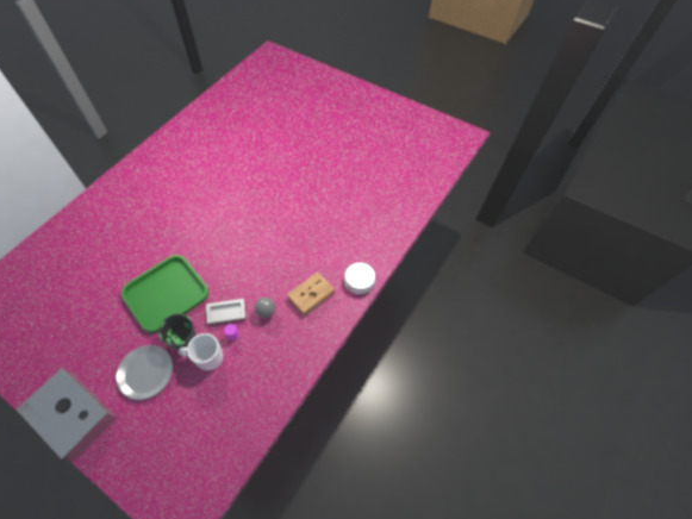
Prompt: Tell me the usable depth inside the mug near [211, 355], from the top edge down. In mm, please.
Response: 66

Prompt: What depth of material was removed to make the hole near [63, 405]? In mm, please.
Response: 50

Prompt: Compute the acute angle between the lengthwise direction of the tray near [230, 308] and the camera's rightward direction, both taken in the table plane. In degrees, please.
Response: 11

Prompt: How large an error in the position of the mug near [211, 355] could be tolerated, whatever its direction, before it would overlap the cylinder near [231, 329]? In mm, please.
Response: 29

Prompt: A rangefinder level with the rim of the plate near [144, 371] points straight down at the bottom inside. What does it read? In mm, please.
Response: 8

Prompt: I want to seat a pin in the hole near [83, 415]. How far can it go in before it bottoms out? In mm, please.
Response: 22

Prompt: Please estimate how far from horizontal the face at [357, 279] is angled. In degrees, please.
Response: 0

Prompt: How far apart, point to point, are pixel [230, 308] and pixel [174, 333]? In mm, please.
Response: 159

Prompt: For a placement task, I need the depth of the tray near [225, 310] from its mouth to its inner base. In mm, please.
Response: 10

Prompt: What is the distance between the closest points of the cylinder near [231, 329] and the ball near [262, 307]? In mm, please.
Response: 64

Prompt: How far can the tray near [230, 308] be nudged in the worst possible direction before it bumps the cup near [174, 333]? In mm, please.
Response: 35

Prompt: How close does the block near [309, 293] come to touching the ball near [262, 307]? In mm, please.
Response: 43

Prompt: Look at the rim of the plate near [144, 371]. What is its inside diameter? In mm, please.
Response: 135

